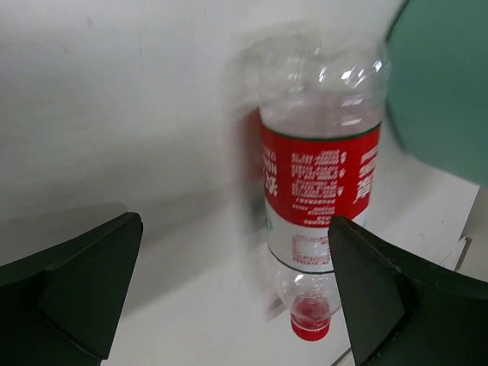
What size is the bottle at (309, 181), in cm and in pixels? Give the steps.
Actual size ≈ 22.1 cm
Opposite edges: (291, 327), (329, 34)
Size in the image = √((329 - 291)² + (327 - 34)²) = 295 px
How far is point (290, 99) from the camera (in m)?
0.16
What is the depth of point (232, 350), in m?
0.28
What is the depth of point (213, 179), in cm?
19.0
